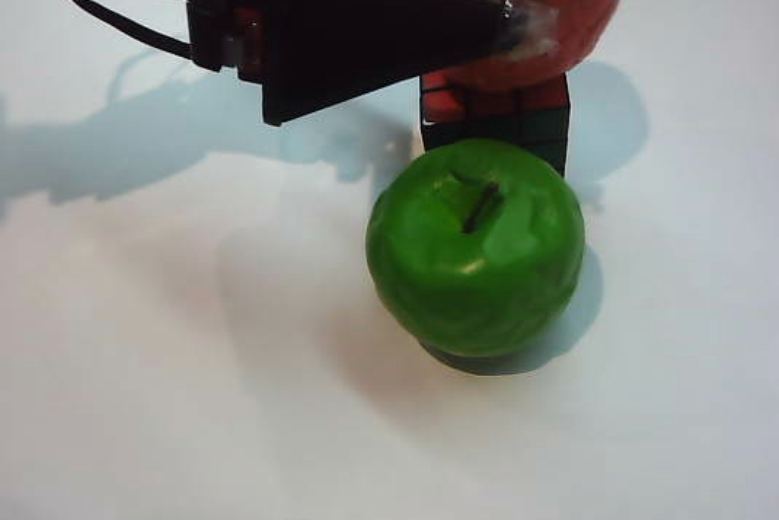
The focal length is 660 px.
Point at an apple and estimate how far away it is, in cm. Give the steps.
Position in the image: (476, 232)
Edge pixels: (400, 323), (554, 170)
Size in the image = √((554 − 400)² + (323 − 170)²) = 217 px
Real size ≈ 7.6 cm
Distance = focal length × real size / size in the image = 660 × 7.6 / 217 = 23.1 cm
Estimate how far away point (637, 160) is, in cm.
29.8
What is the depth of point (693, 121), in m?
0.299
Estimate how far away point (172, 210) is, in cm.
35.5
